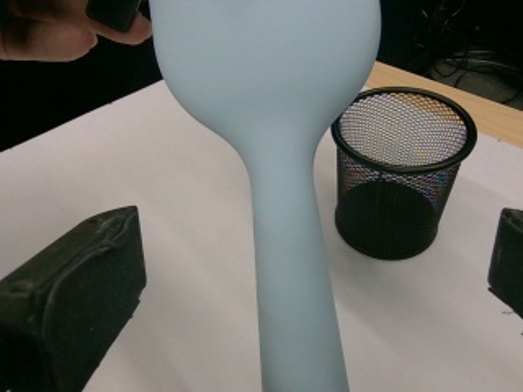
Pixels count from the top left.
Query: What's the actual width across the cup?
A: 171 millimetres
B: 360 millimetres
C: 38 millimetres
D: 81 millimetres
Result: D
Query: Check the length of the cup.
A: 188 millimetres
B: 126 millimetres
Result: B
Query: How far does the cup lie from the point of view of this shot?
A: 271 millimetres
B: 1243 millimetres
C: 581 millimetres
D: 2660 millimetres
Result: A
